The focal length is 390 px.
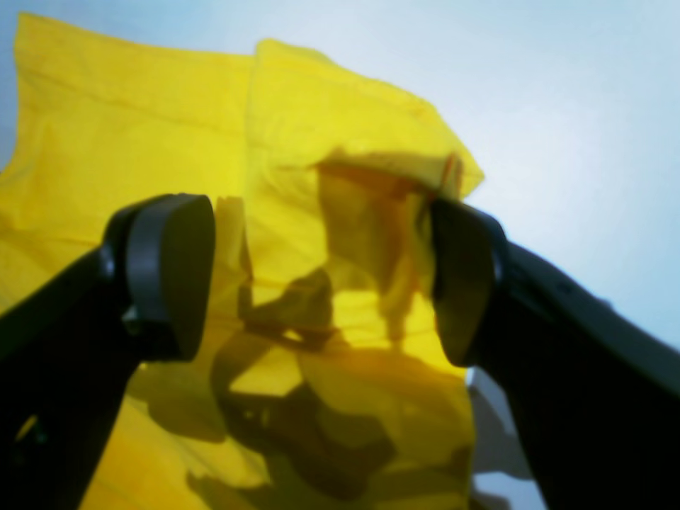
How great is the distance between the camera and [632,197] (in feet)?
0.347

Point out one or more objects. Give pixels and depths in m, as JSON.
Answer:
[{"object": "T-shirt", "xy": [145, 141], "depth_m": 0.124}]

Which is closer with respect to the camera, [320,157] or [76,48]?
[320,157]

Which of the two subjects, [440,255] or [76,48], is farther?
[76,48]

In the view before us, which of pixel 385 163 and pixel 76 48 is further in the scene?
pixel 76 48

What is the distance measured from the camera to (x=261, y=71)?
4.90 inches

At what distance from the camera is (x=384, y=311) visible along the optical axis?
109mm

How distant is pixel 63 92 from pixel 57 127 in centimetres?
1.2

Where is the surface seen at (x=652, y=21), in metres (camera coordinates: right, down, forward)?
(0.077, -0.057, 0.099)

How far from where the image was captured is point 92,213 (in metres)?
0.131

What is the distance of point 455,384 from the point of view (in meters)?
0.109

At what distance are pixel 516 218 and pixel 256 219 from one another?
7.4cm

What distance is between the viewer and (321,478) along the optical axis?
0.390 feet

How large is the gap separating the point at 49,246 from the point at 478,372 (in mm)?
149

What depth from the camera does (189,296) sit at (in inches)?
3.35

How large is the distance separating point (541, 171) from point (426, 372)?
6.4cm

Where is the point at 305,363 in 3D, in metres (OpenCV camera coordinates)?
(-0.010, 0.033, 0.117)

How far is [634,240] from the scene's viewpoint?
0.351ft
